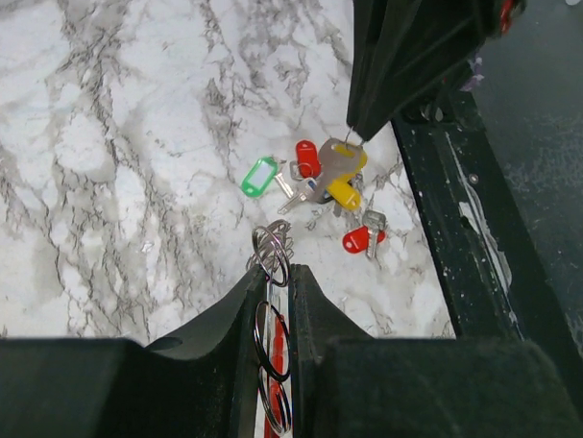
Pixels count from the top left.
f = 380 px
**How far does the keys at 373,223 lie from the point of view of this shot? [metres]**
Close to 0.382 m.

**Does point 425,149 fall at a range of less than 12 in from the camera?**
no

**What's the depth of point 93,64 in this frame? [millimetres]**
Maybe 398 mm.

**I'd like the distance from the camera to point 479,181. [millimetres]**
438 mm or so.

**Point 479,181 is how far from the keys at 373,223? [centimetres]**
It's about 15.7 cm.

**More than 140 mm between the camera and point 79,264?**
yes

